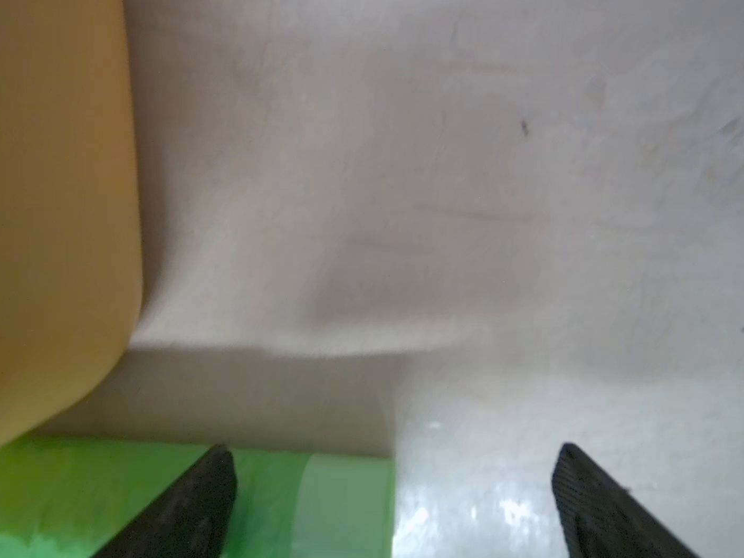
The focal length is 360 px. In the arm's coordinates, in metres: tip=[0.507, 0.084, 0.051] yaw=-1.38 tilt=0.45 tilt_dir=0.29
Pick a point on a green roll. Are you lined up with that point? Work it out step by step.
Green roll: at (6, 526)
Where the gripper would land: (398, 421)
Offset right in the picture ≈ -0.106 m
Offset up in the picture ≈ -0.014 m
Picture right, in the arm's axes = (cos(yaw), sin(yaw)) = (cos(-1.38), sin(-1.38)) = (0.190, -0.982)
Picture up, in the arm's axes = (-sin(yaw), cos(yaw)) = (0.982, 0.190)
Move = offset right · picture right + offset up · picture up = -0.106 · (0.190, -0.982) + (-0.014) · (0.982, 0.190) = (-0.034, 0.101) m
Goal = tip + move = (0.507, 0.084) + (-0.034, 0.101) = (0.473, 0.185) m
Distance to move = √((-0.034)² + 0.101²) = 0.107 m
Lined up (within 0.02 m)? 0.107 ≥ 0.02, so no
